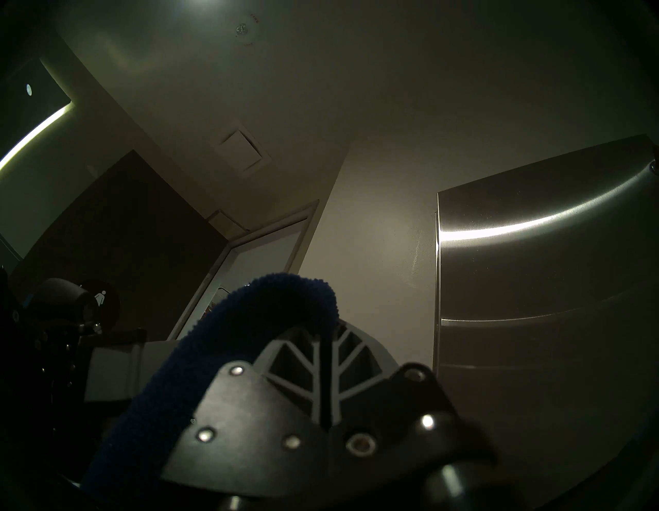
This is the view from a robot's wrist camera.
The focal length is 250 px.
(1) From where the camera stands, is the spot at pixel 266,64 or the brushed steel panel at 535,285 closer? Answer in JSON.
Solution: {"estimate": "brushed steel panel at 535,285"}
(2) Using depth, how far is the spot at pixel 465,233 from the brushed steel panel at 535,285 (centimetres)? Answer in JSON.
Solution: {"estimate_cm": 9.7}
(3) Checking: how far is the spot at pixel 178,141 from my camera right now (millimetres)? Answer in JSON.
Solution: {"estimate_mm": 1648}
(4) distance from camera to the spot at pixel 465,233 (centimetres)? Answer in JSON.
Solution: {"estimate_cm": 26.9}
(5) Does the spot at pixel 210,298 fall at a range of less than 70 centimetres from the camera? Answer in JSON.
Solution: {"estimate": false}
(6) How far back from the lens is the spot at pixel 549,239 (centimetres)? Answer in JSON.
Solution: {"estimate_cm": 20.3}
